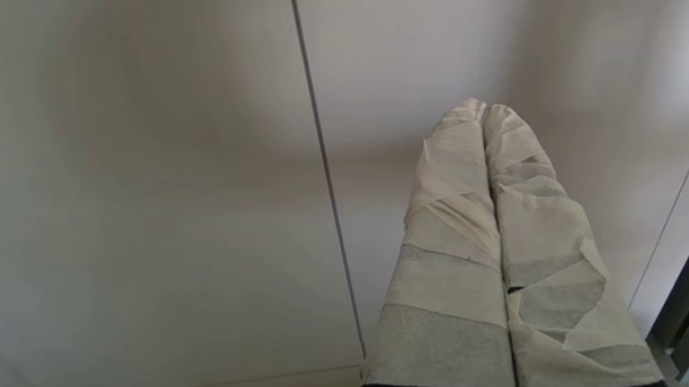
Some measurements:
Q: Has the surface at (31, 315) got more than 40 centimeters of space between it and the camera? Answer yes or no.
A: Yes.
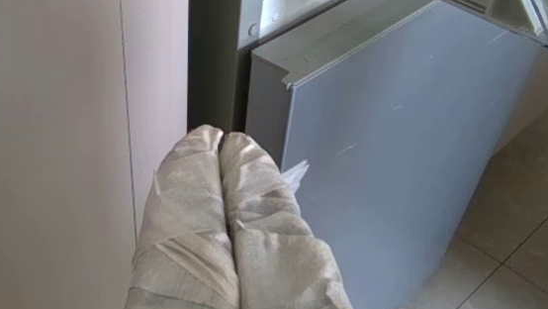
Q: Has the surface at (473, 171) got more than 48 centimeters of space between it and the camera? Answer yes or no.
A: Yes.
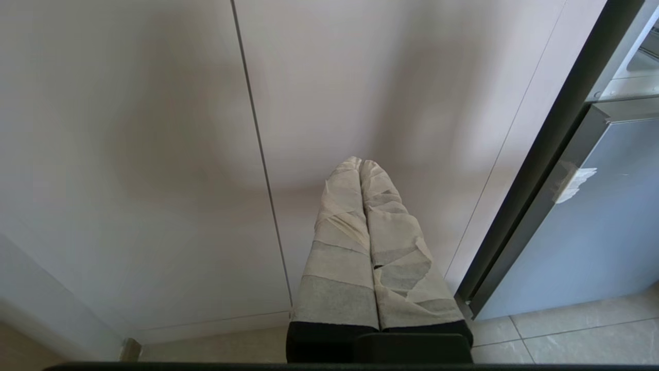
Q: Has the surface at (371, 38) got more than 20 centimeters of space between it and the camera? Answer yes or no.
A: Yes.
